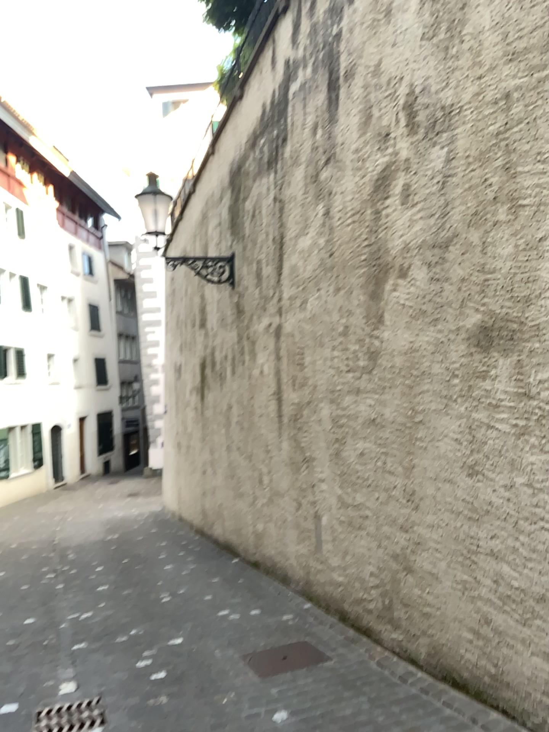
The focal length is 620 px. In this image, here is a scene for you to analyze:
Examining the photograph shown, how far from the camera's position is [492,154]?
2.72 m

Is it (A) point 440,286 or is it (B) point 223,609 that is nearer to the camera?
(A) point 440,286

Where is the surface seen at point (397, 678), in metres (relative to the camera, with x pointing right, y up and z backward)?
(0.66, -1.71, -3.29)

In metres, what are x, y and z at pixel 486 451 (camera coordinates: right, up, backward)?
(0.96, -0.42, -2.77)

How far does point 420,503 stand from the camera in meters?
3.32

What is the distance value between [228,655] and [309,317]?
250 cm

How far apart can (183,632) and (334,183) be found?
3.40m

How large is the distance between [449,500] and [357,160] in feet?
7.54

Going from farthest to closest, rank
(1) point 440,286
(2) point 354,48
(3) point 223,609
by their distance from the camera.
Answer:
(3) point 223,609 → (2) point 354,48 → (1) point 440,286

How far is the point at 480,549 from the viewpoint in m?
2.80

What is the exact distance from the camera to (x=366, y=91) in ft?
13.1

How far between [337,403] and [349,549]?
100 cm

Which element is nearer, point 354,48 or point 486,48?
point 486,48

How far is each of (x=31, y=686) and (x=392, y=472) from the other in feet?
8.69

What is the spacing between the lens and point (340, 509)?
4348 mm

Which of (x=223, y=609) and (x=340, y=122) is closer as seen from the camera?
(x=340, y=122)

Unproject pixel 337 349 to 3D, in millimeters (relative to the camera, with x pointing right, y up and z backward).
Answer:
(458, 66, -4395)

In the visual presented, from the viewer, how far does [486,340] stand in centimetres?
276

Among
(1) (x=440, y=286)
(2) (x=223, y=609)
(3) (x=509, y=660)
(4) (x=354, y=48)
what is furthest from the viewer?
(2) (x=223, y=609)

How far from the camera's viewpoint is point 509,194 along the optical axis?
2.61 m

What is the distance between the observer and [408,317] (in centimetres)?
342

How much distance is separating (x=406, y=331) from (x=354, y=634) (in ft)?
6.80

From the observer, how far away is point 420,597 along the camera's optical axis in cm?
332
